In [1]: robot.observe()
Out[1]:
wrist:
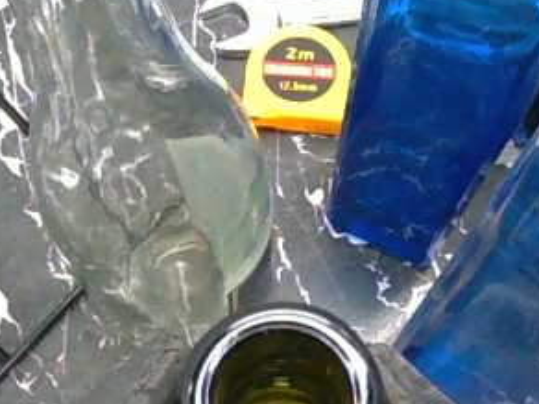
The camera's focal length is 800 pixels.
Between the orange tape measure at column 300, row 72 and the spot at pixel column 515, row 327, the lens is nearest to the spot at pixel column 515, row 327.
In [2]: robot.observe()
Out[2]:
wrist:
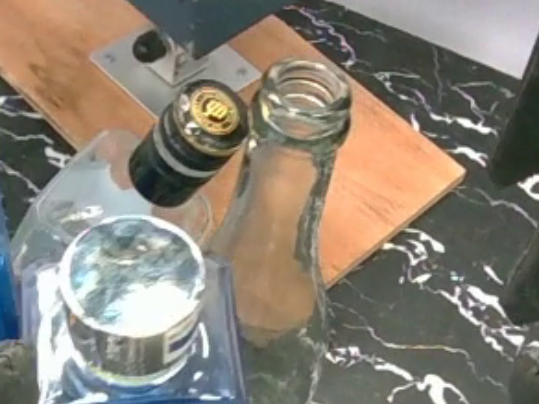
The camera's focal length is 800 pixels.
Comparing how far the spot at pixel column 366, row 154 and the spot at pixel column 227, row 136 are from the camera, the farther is the spot at pixel column 366, row 154.
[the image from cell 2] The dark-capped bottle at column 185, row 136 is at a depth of 27.4 centimetres.
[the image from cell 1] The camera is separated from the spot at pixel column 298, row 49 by 43.5 centimetres.
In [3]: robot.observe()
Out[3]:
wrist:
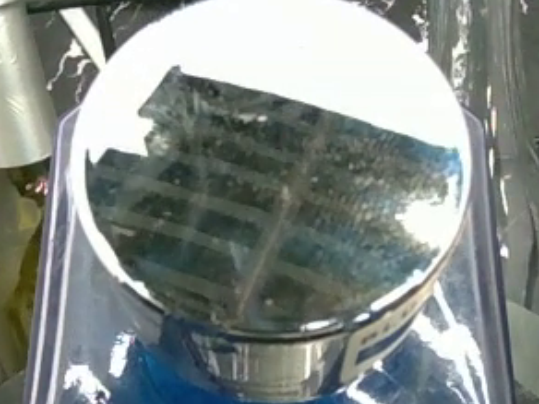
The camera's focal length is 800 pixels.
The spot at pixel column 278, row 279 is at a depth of 7.8 centimetres.
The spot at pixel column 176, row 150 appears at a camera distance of 8.4 centimetres.
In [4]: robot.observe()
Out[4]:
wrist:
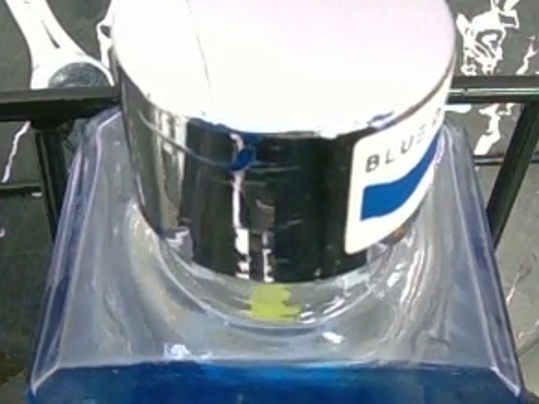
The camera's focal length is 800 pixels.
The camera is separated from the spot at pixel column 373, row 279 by 9.8 centimetres.
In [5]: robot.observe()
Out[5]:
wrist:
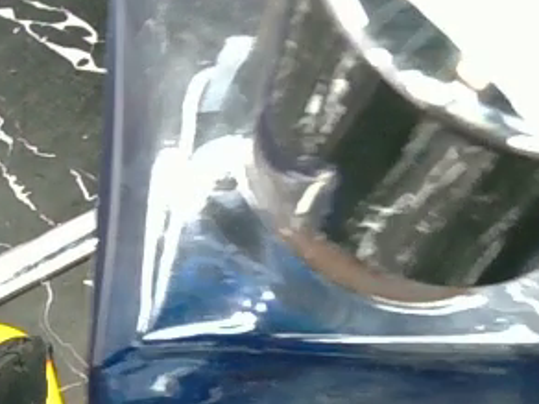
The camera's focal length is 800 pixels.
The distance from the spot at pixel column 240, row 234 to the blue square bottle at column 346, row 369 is 1.6 centimetres.
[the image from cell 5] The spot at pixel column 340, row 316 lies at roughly 7.4 centimetres from the camera.
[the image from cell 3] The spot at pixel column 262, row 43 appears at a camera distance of 8.8 centimetres.
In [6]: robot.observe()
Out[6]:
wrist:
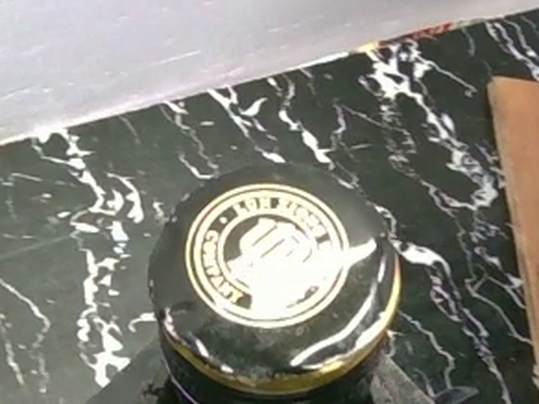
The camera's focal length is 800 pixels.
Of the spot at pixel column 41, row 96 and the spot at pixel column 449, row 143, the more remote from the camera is the spot at pixel column 449, row 143.
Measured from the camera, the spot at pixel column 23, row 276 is 47.2 centimetres away.
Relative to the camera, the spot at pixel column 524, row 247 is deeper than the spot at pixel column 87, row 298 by 8.0 centimetres.
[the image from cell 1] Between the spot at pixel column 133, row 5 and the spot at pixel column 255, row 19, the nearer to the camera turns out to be the spot at pixel column 133, row 5.
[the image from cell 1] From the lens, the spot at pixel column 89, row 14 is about 16.6 centimetres away.
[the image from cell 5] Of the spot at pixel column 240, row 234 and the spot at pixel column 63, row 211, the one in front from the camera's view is the spot at pixel column 240, row 234.
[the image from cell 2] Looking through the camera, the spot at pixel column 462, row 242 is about 60.5 centimetres away.
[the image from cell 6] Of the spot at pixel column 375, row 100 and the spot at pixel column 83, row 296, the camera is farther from the spot at pixel column 375, row 100.
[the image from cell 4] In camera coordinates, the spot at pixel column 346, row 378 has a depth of 9.3 centimetres.
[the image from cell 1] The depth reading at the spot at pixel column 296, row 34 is 43.9 centimetres.
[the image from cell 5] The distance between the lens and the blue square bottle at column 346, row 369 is 7.6 centimetres.
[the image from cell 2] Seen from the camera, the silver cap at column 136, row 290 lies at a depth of 18.2 centimetres.
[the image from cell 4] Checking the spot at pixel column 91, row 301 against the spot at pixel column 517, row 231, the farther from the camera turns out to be the spot at pixel column 517, row 231.
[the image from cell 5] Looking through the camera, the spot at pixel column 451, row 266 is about 6.3 centimetres away.
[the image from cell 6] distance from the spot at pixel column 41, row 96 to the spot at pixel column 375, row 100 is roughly 24.6 centimetres
